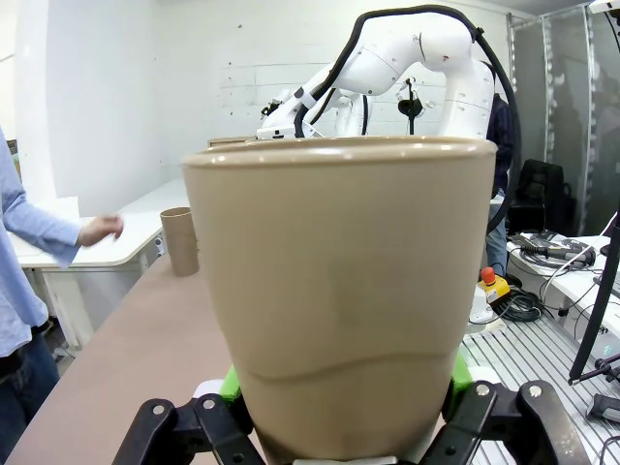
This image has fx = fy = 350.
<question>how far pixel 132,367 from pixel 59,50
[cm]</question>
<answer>190 centimetres or so.</answer>
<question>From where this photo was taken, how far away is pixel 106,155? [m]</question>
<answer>Around 2.08 metres.</answer>
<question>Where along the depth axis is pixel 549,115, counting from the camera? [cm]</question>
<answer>It's roughly 276 centimetres from the lens.</answer>
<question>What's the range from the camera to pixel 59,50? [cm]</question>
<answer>Around 139 centimetres.</answer>
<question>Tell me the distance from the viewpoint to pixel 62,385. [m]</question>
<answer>The depth is 0.44 metres.</answer>
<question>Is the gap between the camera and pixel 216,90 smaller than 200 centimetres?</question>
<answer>Nope.</answer>
